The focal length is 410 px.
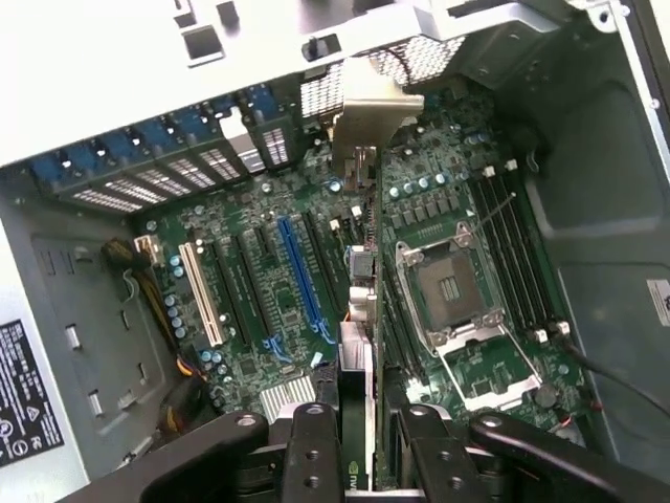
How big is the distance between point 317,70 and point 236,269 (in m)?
0.185

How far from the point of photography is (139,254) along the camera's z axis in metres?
0.291

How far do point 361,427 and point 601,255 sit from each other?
249mm

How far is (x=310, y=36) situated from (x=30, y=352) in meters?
0.204

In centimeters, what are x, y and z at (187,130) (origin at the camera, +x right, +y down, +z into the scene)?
(-8.2, -7.1, 23.0)

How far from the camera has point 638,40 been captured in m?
0.209

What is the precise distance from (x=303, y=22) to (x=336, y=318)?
0.263 meters

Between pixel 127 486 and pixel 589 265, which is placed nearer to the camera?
pixel 127 486

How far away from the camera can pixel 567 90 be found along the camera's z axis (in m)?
0.268

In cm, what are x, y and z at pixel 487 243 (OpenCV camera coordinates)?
(13.3, -1.1, 35.6)

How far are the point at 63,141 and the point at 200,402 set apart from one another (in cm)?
20.0

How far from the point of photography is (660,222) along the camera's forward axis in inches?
9.09

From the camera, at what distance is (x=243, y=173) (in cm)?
33.3

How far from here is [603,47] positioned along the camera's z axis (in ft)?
0.732

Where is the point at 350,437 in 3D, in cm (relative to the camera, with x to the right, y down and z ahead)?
(0.5, 5.8, 13.1)

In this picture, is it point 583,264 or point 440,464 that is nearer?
point 440,464

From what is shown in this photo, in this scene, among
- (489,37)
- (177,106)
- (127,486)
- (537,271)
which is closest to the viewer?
(127,486)

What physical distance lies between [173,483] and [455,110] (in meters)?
0.352

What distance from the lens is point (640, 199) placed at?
0.239 metres

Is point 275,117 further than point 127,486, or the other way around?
point 275,117

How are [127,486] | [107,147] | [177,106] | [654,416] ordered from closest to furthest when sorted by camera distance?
[127,486]
[177,106]
[107,147]
[654,416]

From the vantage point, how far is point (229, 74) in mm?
198

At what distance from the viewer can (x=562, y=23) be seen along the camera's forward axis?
0.727 feet
